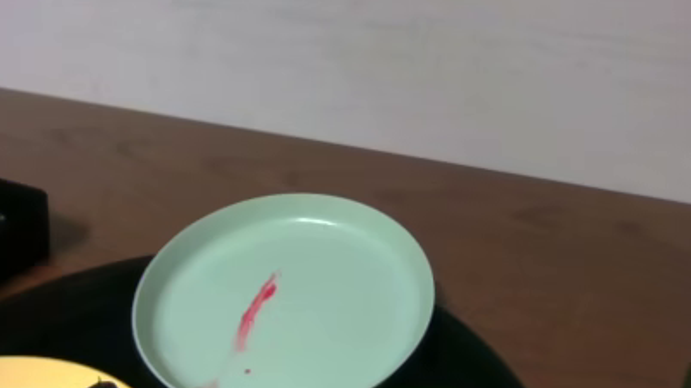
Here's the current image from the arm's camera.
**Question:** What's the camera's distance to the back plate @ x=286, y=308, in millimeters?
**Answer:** About 351 millimeters from the camera.

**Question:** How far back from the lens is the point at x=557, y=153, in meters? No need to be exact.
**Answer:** It's roughly 0.55 meters from the lens.

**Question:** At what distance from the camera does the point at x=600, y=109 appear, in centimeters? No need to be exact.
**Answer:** Roughly 52 centimeters from the viewpoint.

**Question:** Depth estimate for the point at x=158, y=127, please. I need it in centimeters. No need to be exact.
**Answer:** Maybe 67 centimeters.

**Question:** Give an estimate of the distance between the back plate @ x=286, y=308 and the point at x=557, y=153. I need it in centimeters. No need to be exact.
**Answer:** Close to 34 centimeters.

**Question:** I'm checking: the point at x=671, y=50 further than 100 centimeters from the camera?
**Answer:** No.

